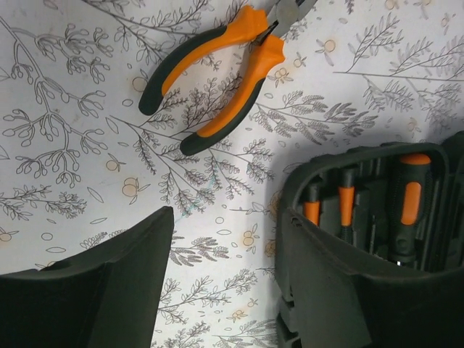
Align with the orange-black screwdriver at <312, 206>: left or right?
right
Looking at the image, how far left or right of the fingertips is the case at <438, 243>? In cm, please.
18.7 to the right
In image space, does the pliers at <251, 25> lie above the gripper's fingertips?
yes
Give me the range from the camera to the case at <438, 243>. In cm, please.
24.8
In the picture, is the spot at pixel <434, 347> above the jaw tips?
no
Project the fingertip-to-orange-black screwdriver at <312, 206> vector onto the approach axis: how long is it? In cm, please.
3.3
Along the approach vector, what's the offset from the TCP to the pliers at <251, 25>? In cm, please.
9.1
